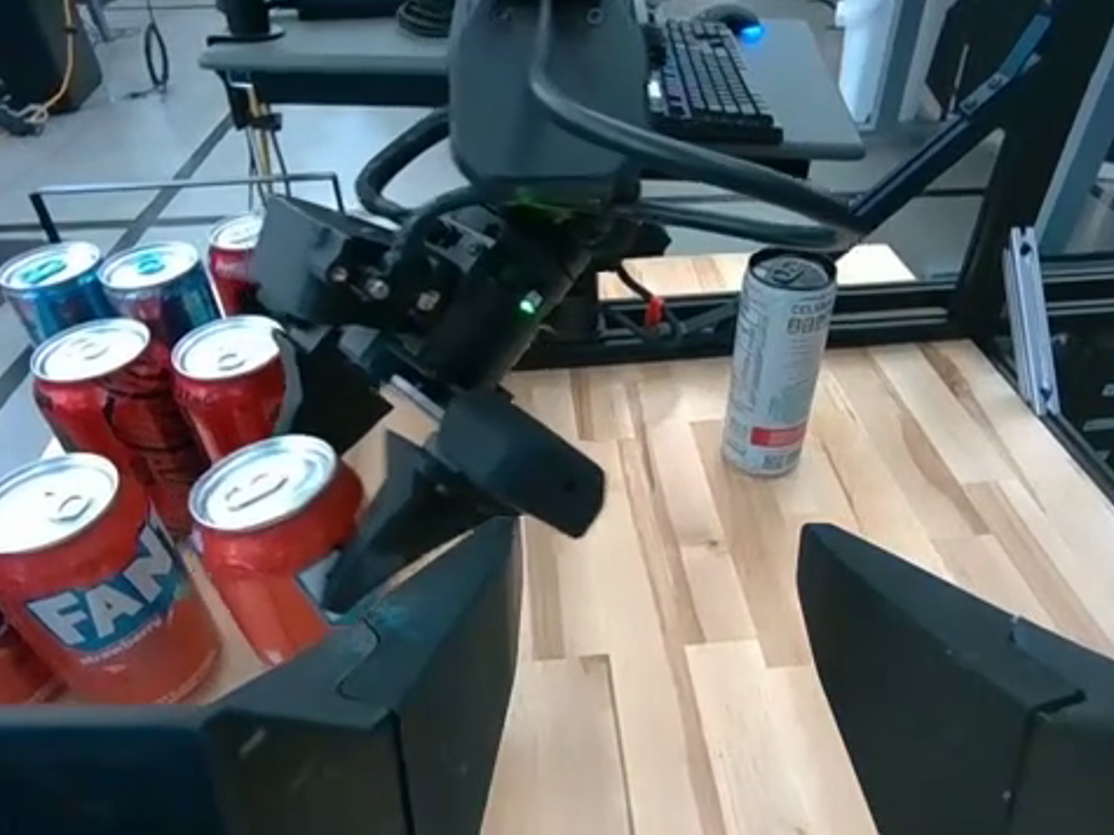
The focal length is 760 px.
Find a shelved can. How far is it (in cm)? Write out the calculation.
Location: (786, 299)
Endpoints: (735, 354), (820, 372)
Size in the image = sqrt((820 - 735)**2 + (372 - 354)**2) = 87 px
Real size ~ 5.5 cm
Distance = focal length * real size / size in the image = 760 * 5.5 / 87 = 48.0 cm
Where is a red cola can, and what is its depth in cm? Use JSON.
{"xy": [228, 369], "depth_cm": 36.8}
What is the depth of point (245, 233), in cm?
47.4
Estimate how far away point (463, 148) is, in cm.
22.0
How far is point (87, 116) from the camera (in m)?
3.603
